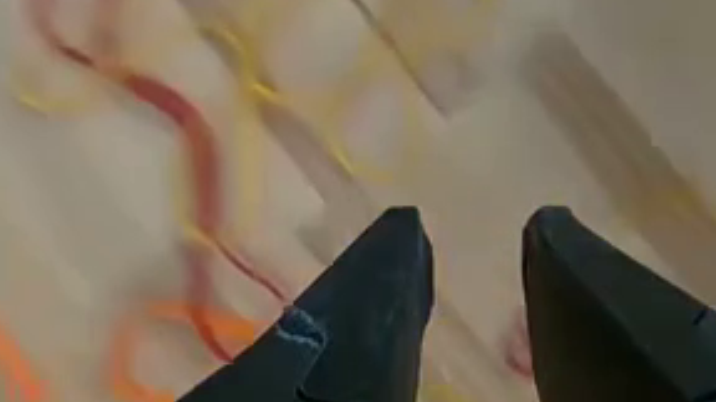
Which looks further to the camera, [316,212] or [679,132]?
[316,212]

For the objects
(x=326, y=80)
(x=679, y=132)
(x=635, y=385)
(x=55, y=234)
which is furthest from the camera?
(x=55, y=234)

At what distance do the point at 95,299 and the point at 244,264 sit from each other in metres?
0.053

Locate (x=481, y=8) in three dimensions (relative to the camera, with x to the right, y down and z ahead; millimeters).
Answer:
(35, -55, 227)

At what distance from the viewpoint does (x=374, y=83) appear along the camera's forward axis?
23.8 cm

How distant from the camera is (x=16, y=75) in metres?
0.269

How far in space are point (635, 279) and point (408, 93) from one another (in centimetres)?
15.8

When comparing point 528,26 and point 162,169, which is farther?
point 162,169

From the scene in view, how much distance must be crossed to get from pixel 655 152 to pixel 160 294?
0.156 metres

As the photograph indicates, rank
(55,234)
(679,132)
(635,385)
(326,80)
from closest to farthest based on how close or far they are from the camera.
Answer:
(635,385)
(679,132)
(326,80)
(55,234)

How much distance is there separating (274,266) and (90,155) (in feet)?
0.231

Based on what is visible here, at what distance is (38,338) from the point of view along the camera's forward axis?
277mm

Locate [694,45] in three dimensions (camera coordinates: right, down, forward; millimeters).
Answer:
(92, -42, 214)

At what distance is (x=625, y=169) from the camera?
8.76 inches

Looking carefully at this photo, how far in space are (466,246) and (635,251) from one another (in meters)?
0.047

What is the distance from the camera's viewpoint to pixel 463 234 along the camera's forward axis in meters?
0.237

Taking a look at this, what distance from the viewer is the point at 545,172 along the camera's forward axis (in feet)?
0.749

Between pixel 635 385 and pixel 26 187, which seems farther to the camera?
pixel 26 187

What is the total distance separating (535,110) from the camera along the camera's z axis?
22.7 centimetres

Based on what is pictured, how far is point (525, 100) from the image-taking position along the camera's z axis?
0.227m

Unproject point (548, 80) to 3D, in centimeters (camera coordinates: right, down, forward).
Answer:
(5.4, -3.4, 22.5)

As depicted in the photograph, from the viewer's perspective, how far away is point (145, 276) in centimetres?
26.5

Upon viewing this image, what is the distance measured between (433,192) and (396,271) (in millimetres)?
153
